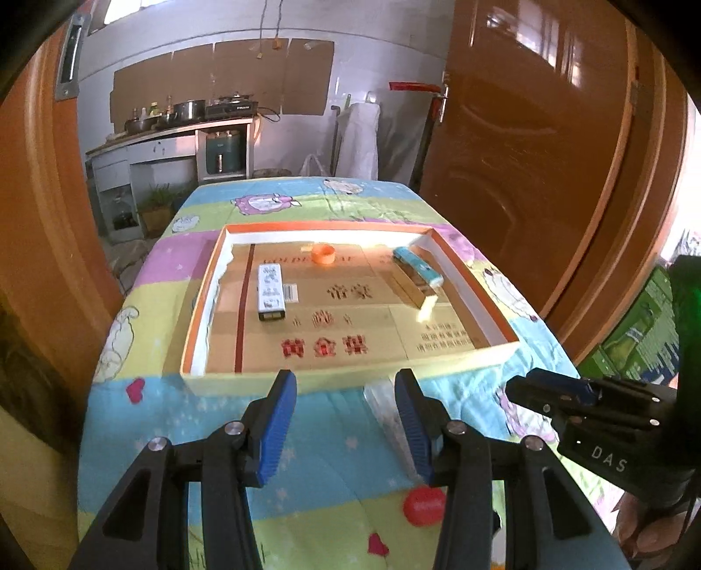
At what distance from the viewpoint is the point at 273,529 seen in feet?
0.40

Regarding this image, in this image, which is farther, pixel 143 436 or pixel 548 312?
pixel 548 312

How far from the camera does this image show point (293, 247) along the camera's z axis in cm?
34.6

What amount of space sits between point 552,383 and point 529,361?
14.9 centimetres

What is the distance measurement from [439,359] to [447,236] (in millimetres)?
317

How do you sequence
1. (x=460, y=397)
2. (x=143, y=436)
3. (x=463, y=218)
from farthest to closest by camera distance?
(x=463, y=218) → (x=460, y=397) → (x=143, y=436)

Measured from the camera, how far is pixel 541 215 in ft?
1.69

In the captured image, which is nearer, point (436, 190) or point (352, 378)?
point (352, 378)

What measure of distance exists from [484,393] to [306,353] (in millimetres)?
166

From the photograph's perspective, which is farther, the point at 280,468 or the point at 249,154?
the point at 249,154

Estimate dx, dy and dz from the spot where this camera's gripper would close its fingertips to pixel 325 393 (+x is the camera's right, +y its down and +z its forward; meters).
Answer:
(-0.017, 0.033, 0.073)

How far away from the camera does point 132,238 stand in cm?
145.6

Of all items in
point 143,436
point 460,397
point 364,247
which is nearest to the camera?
point 143,436

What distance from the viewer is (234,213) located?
1.376ft

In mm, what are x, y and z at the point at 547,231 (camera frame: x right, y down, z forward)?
(487, -182, 503)

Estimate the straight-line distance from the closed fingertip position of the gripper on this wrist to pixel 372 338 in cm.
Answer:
12.1

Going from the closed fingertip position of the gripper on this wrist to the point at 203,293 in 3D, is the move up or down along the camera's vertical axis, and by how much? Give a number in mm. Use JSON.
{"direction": "up", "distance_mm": 46}

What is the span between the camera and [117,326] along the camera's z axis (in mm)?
206

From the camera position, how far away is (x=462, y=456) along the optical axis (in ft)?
0.21

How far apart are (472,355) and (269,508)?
0.645ft

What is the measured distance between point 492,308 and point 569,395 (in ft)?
0.57

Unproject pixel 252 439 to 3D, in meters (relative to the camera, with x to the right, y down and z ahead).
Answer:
(-0.030, 0.041, 0.072)

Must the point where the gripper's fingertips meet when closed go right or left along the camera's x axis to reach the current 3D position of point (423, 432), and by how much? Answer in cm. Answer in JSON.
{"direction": "right", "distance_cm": 2.4}

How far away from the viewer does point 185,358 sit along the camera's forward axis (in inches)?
6.70

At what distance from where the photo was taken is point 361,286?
29.8 cm

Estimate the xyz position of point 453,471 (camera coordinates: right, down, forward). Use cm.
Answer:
(3.1, 4.8, 6.3)

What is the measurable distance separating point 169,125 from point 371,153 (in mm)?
1235
